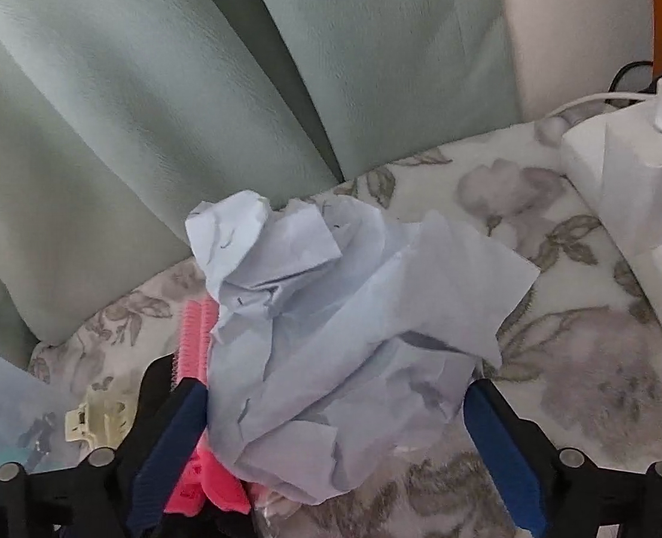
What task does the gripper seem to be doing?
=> Picking up crumpled paper
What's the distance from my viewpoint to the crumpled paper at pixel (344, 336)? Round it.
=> 9 cm
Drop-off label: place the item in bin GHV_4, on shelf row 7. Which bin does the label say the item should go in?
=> The item should go in bin GHV_4.
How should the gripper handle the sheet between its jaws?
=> Close on it gently and lift slowly, since it is thin and could tear or slip.
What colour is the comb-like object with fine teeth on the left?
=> The comb-like object is bright pink.
